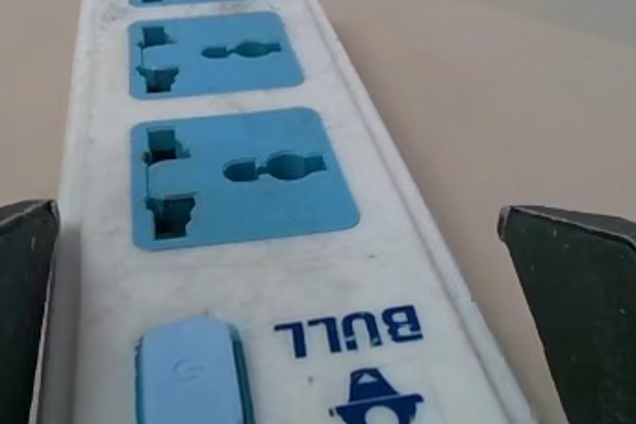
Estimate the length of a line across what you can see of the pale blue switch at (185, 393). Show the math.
Real size ≈ 1.2 cm
Edge pixels: (138, 398), (242, 389)
Apparent size = sqrt((242 - 138)^2 + (398 - 389)^2) = 104 px
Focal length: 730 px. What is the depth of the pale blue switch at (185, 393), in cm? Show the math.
Distance = focal length * real size / apparent size = 730 * 1.2 / 104 = 8.4 cm
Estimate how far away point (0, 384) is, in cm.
7.7
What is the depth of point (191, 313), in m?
0.095
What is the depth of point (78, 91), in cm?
14.2
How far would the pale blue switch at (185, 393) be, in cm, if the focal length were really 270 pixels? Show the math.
Distance = focal length * real size / apparent size = 270 * 1.2 / 104 = 3.1 cm
